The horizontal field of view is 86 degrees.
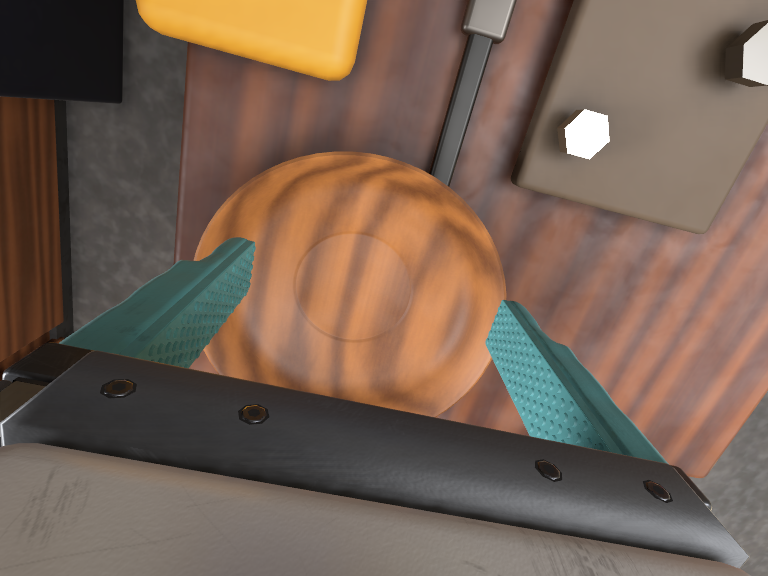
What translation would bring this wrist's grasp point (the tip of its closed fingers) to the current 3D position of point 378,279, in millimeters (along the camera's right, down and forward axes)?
(-2, -11, 207)

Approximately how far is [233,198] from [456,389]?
0.25 meters

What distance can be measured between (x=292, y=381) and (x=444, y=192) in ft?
0.77

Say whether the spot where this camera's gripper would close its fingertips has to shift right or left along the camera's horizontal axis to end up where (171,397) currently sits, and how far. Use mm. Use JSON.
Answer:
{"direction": "left", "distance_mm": 30}

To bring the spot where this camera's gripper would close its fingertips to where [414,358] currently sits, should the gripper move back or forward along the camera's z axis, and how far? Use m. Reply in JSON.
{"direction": "forward", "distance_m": 0.226}

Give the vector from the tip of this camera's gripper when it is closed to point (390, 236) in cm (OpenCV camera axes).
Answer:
(0.9, -5.0, 18.8)

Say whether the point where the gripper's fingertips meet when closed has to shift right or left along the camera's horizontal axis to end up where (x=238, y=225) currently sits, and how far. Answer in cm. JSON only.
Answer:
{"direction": "left", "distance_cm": 11.5}

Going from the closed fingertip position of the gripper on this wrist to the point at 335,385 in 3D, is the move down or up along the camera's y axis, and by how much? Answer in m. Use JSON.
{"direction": "down", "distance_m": 0.096}

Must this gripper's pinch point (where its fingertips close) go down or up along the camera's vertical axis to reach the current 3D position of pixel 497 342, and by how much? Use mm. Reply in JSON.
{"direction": "down", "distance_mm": 20}

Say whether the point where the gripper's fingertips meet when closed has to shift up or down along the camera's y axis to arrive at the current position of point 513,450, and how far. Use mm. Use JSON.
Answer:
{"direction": "down", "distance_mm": 26}

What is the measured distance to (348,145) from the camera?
35.4 centimetres

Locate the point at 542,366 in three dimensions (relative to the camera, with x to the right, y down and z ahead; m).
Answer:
(0.054, 0.026, 0.139)

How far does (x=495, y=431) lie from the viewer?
0.08m

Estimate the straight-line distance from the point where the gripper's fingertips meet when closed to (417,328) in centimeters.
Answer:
22.6

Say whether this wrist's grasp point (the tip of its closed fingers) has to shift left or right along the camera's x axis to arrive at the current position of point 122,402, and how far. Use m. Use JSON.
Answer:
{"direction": "left", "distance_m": 0.035}

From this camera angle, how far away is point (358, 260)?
0.39 meters

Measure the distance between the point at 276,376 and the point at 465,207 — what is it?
240 millimetres

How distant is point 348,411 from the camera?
0.07 meters

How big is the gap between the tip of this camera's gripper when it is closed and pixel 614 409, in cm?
10.2

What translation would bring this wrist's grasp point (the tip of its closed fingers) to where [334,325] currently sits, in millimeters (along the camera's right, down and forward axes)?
(-46, 34, 226)
